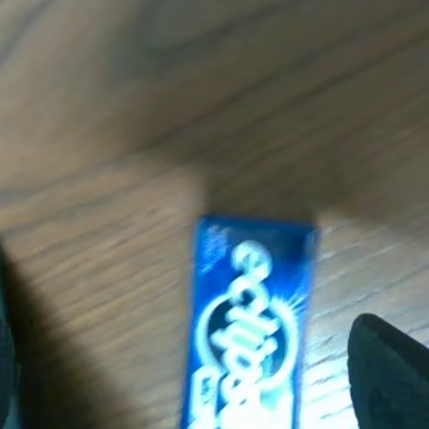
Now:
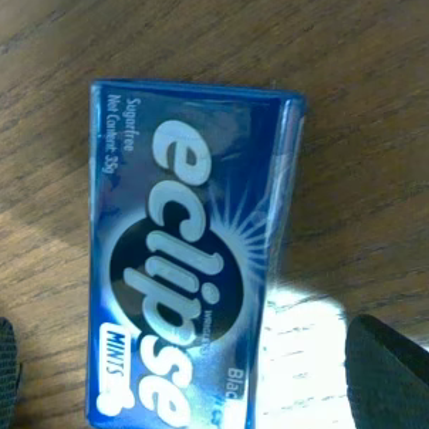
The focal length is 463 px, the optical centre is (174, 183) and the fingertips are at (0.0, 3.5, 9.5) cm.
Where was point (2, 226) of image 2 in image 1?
[112, 309]
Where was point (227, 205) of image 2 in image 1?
[280, 290]
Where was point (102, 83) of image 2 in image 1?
[205, 219]
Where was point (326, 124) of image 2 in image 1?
[333, 243]
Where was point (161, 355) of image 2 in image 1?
[236, 390]
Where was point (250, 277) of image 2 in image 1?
[296, 333]
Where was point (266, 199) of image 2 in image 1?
[302, 286]
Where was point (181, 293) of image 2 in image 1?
[251, 346]
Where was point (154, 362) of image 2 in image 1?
[231, 395]
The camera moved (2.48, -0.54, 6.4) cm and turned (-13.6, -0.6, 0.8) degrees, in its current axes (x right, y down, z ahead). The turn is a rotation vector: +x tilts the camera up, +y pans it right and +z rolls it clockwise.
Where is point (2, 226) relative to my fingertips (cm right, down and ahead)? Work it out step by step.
Same point in image 1: (112, 309)
Lens distortion: small
Without the rotation = (112, 309) rotated by (13.6, 0.6, -0.8) degrees = (120, 197)
Disparity in x = 120 - 2 = 118 px
Pixels from centre = 120 - 174 = -54 px
Depth = (focal length * move right - pixels from centre * move ahead) / disparity = (463 * 2.48 - (-54) * 6.4) / 118 = (1148.24 - (-345.6)) / 118 = 1493.84 / 118 = 12.7 cm
Right of the camera = (x - centre x) * depth / focal length = (2 - 174) * 12.7 / 463 = -4.7 cm
Down from the camera = (y - centre y) * depth / focal length = (226 - 183) * 12.7 / 463 = 1.2 cm
From the fingertips = (right, down, depth) - fingertips = (-4.7, 1.2, 12.7) - (0.0, 3.5, 9.5) = (-4.7, -2.3, 3.2) cm
Between the fingers? no
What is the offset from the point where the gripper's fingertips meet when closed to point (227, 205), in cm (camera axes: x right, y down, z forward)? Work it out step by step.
Same point in image 1: (280, 290)
Lens distortion: small
Without the rotation = (280, 290) rotated by (13.6, 0.6, -0.8) degrees = (283, 177)
Disparity in x = 283 - 227 = 56 px
Pixels from centre = 283 - 174 = 109 px
Depth = (focal length * move right - pixels from centre * move ahead) / disparity = (463 * 2.48 - 109 * 6.4) / 56 = (1148.24 - 697.6) / 56 = 450.64 / 56 = 8.0 cm
Right of the camera = (x - centre x) * depth / focal length = (227 - 174) * 8.0 / 463 = 0.9 cm
Down from the camera = (y - centre y) * depth / focal length = (205 - 183) * 8.0 / 463 = 0.4 cm
From the fingertips = (right, down, depth) - fingertips = (0.9, 0.4, 8.0) - (0.0, 3.5, 9.5) = (0.9, -3.1, -1.5) cm
Between the fingers? no
